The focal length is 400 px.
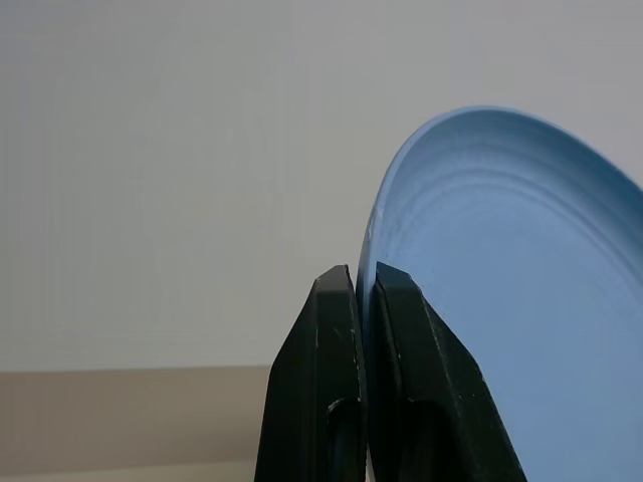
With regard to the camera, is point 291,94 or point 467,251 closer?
point 467,251

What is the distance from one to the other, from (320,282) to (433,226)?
0.07 metres

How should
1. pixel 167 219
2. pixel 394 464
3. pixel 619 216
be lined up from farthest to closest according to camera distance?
pixel 167 219
pixel 619 216
pixel 394 464

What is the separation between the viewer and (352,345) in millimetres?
67

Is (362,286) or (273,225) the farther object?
(273,225)

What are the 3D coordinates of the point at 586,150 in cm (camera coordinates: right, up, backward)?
(12.3, 4.2, -18.3)

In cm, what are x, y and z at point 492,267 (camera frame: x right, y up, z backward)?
(6.2, -1.0, -14.4)

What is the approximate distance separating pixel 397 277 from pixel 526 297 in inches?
3.52

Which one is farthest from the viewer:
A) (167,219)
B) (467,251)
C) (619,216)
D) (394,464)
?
(167,219)

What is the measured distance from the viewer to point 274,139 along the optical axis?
0.45 m

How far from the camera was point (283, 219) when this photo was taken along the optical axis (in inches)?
18.14

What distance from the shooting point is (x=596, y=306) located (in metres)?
0.17

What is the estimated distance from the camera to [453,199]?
0.480 ft

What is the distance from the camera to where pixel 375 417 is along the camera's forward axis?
72 mm

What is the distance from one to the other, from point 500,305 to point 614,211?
0.326 ft

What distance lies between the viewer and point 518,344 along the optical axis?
138 mm

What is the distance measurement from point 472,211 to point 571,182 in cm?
6.9

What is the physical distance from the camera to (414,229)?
0.13 m

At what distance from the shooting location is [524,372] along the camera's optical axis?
135 mm

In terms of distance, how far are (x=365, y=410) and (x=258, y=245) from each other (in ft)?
1.34

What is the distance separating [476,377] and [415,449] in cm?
1.5

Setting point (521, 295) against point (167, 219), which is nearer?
point (521, 295)

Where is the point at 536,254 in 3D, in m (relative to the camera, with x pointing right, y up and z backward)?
(0.086, -0.005, -0.158)
